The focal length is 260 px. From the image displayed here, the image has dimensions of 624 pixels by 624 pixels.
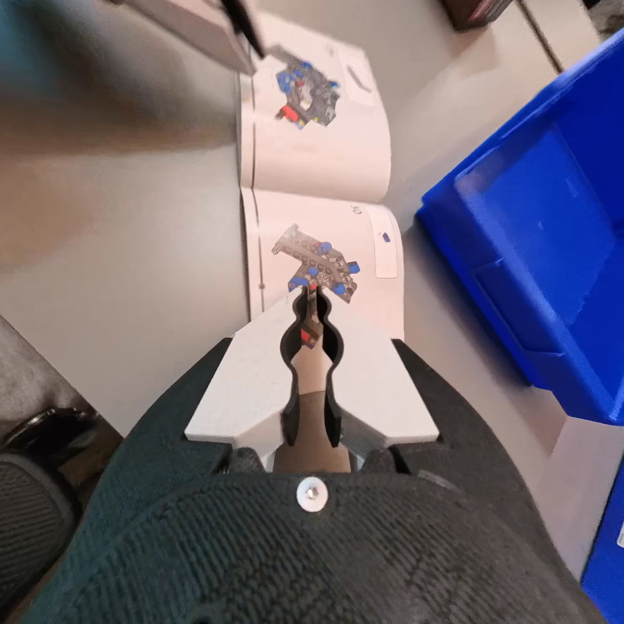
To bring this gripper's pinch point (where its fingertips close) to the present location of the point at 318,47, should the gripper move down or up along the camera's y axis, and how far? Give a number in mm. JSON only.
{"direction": "up", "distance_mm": 182}

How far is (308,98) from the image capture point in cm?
16.9

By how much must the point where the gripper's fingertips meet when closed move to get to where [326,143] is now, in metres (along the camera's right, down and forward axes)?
(0.010, -0.095, 0.016)

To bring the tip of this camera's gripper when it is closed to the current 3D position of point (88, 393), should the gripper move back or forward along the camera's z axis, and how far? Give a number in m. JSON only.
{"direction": "back", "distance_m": 0.030}

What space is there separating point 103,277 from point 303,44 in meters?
0.211

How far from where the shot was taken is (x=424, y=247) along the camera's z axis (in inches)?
8.36

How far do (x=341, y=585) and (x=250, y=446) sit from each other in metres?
0.034

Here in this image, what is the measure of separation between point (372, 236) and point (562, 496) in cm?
31.8

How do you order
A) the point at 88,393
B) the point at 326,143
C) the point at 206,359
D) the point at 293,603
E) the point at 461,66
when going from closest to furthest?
the point at 293,603
the point at 206,359
the point at 88,393
the point at 326,143
the point at 461,66

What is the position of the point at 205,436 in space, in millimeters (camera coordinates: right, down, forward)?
(-26, 30, 63)

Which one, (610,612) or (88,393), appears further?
(610,612)

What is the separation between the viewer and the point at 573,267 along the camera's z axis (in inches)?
10.93

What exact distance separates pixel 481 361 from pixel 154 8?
0.285 metres

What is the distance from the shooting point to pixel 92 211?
13.4cm

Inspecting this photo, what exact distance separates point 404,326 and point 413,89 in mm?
214

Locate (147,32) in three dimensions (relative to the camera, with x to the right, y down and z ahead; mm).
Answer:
(-99, -167, 157)

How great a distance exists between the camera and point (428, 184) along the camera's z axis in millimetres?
223

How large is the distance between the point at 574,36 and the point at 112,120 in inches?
23.32

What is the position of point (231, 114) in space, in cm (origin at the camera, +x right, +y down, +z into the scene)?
(-5.2, -12.7, 16.9)

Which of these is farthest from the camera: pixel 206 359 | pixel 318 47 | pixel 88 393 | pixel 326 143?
pixel 318 47

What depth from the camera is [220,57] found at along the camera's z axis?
132mm

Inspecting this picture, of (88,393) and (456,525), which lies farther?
(88,393)

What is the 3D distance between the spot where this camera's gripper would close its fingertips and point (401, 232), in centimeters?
10.1

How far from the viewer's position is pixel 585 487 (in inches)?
10.87

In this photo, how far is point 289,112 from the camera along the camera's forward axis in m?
0.162

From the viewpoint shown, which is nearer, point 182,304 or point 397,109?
point 182,304

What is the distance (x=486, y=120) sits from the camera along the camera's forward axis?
0.266 m
